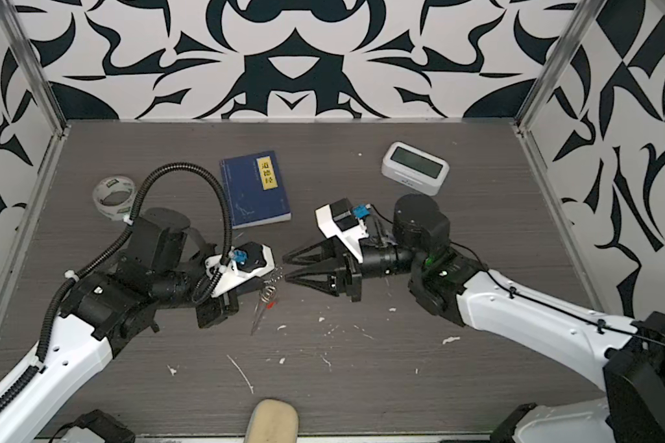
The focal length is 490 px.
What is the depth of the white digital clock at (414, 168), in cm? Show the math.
Edge pixels: (382, 156), (447, 179)
Real span: about 14.6 cm
Span in pixels = sqrt((447 - 382)^2 + (179 - 156)^2) = 69 px
Distance = focal length * real span / span in pixels = 490 * 14.6 / 69 = 103.7 cm
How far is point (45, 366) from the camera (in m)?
0.48
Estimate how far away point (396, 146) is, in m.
1.12
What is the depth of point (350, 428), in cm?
79.7
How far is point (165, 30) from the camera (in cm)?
107.4
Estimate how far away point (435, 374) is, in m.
0.85
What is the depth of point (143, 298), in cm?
55.3
